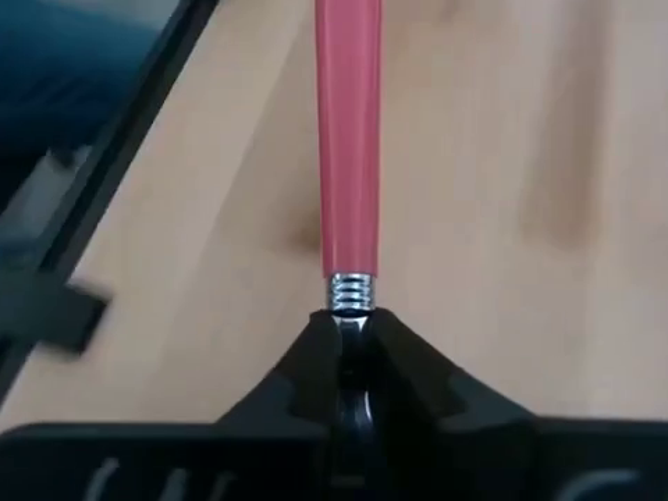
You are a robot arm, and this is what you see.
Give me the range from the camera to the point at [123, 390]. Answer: The distance from the camera to the point at [123, 390] is 5.7 inches.
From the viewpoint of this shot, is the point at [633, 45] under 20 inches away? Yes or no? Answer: Yes
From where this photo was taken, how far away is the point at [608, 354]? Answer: Measured from the camera, the point at [608, 354] is 6.3 inches away.
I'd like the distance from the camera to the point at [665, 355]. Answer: The z-distance from the camera to the point at [665, 355] is 6.3 inches.
